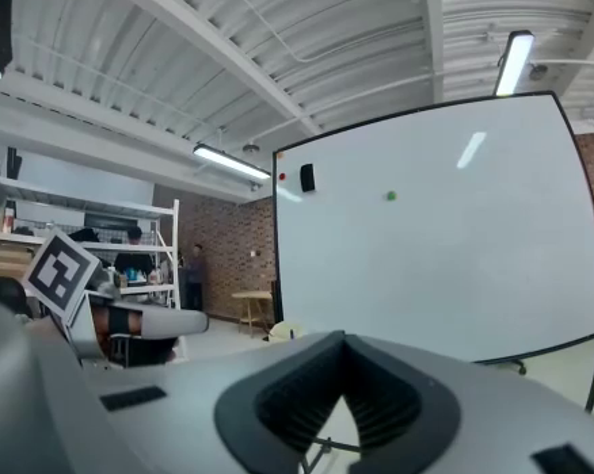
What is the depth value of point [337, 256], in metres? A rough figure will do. 0.71 metres
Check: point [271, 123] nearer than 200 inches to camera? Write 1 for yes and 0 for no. 1
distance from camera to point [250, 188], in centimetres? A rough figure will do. 404 centimetres
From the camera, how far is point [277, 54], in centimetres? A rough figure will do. 146 centimetres
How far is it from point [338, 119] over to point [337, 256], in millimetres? 2334 millimetres
